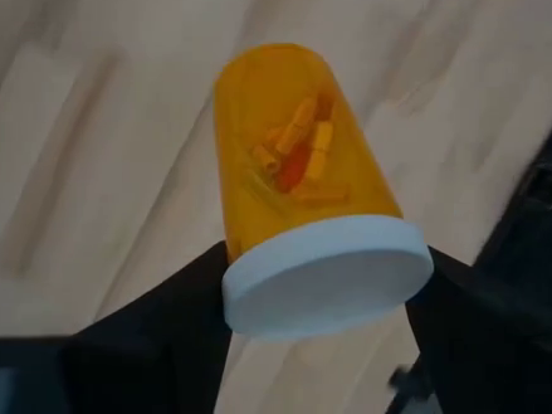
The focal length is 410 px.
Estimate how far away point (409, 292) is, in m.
0.09
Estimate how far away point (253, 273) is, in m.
0.08
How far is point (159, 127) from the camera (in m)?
0.33
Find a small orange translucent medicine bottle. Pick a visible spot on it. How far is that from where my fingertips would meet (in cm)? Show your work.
Where the fingertips would meet: at (323, 262), depth ≈ 11.0 cm
Small orange translucent medicine bottle: at (331, 263), depth ≈ 7.5 cm
Forward = object depth - fingertip depth = 7.5 - 11.0 = -3.5 cm
Right of the fingertips ≈ -0.2 cm
Down from the fingertips ≈ -0.6 cm
Straight-line distance = sqrt(forward^2 + right^2 + down^2) = sqrt((-3.5)^2 + (-0.2)^2 + (-0.6)^2) = 3.6 cm
